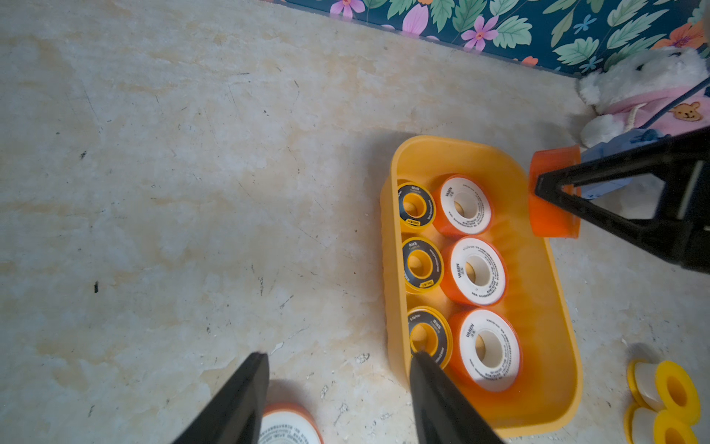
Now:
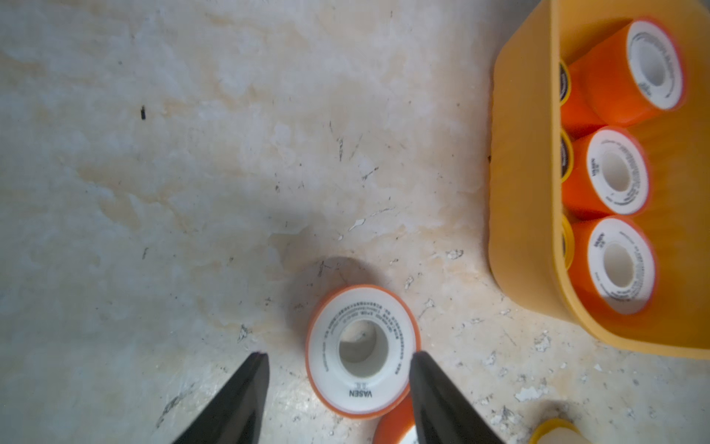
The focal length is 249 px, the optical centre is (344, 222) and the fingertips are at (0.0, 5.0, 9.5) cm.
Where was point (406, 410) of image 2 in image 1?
out of view
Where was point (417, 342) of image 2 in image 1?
out of view
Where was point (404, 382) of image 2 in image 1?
out of view
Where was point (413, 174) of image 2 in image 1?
[323, 295]
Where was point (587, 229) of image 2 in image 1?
[458, 323]
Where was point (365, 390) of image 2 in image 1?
out of view
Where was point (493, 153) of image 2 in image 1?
[384, 266]
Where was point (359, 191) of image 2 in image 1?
[277, 318]
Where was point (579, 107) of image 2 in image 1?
[443, 223]
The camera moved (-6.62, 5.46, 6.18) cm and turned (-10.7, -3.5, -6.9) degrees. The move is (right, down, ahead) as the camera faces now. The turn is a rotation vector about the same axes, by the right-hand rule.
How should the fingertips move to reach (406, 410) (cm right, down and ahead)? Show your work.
In image 1: out of view, so can't triangulate
Estimated depth ≈ 15.7 cm
Right of the camera ≈ 3.9 cm
Down from the camera ≈ 11.1 cm
Offset = (right, down, depth) - fingertips = (3.9, 11.1, 15.7) - (0.0, 5.0, 9.5) = (3.9, 6.1, 6.2) cm
Between the fingers? no
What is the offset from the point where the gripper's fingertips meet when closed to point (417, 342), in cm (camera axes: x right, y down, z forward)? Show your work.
In image 1: out of view, so can't triangulate
Estimated depth ≈ 15.6 cm
Right of the camera ≈ 4.6 cm
Down from the camera ≈ 7.0 cm
Offset = (right, down, depth) - fingertips = (4.6, 7.0, 15.6) - (0.0, 5.0, 9.5) = (4.6, 2.0, 6.1) cm
Between the fingers? no
